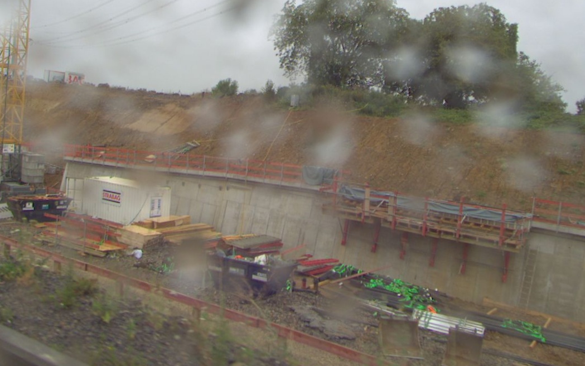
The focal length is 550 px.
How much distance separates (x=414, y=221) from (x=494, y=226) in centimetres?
400

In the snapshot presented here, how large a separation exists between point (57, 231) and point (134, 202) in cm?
490

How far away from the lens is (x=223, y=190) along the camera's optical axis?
132 ft

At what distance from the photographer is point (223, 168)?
43817mm

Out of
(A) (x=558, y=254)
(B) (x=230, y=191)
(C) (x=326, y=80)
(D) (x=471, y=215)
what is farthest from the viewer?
(C) (x=326, y=80)

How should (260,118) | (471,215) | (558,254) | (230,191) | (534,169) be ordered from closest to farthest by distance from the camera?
(558,254) < (471,215) < (534,169) < (230,191) < (260,118)

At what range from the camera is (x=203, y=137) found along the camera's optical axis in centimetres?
5063

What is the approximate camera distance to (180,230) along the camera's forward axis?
102 feet

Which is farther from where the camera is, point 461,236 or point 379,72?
point 379,72

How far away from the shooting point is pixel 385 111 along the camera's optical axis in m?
47.1

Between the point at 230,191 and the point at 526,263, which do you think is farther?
the point at 230,191

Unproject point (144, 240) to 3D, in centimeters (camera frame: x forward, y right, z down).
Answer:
(2953, -804, 299)

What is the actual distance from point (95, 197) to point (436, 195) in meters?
22.2

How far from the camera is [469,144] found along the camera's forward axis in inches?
1550

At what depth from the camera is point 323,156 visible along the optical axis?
4209 cm

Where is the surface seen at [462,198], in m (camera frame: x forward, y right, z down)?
(28.39, 8.54, 0.73)

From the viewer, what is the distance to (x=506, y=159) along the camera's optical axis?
3668cm

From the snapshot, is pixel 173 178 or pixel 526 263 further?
pixel 173 178

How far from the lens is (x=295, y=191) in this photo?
3699cm

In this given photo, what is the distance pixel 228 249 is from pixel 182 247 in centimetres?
469

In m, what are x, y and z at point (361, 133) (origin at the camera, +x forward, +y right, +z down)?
(44.00, 5.41, -3.85)

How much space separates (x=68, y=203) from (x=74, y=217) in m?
3.51

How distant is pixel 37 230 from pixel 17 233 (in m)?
1.09
